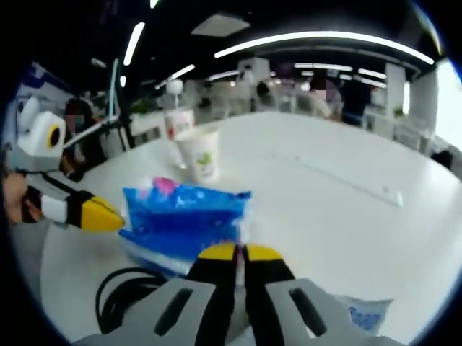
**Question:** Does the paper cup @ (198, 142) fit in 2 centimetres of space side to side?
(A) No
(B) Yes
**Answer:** (A)

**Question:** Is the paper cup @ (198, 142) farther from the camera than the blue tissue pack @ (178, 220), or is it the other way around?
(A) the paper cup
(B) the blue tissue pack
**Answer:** (A)

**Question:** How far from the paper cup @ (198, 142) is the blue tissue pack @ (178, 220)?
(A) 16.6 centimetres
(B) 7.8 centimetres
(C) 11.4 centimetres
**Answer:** (C)

